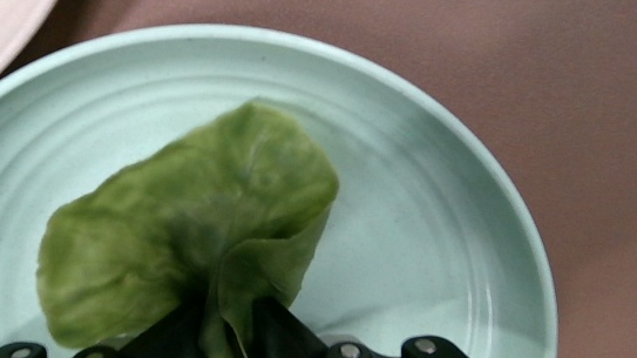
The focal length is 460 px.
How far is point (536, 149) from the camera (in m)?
0.137
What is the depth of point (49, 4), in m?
0.101
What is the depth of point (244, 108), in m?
0.125
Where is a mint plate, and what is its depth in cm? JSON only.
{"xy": [438, 211], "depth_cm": 13.8}
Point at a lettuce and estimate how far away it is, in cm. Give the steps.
Position in the image: (191, 235)
Opposite edges: (55, 212), (300, 289)
Apparent size = sqrt((300 - 55)^2 + (289 - 212)^2) = 257 px
True size: about 7.7 cm
Depth = focal length * true size / apparent size = 460 * 7.7 / 257 = 13.8 cm
